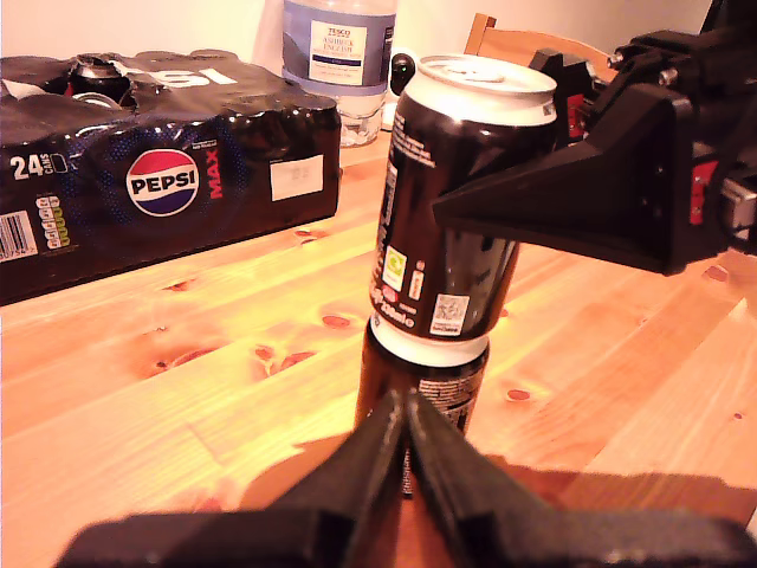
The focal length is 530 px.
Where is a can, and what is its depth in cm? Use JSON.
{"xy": [474, 117], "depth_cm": 18.3}
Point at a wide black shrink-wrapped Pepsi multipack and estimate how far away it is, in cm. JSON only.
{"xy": [208, 153], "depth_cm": 45.7}
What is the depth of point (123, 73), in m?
0.49
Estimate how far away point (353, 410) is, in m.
0.36
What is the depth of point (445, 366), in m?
0.25
